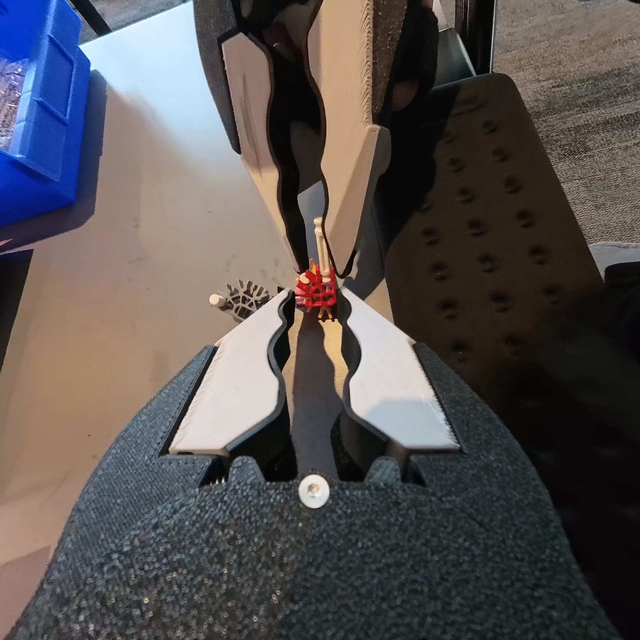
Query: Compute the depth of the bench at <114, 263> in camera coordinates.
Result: Roughly 9 in.
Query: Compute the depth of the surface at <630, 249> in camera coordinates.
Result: Roughly 11 in.
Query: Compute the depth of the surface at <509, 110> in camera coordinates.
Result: Roughly 6 in.
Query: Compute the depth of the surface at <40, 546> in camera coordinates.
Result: Roughly 7 in.
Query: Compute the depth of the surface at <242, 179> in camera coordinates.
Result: Roughly 8 in.
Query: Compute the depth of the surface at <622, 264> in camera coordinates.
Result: Roughly 9 in.
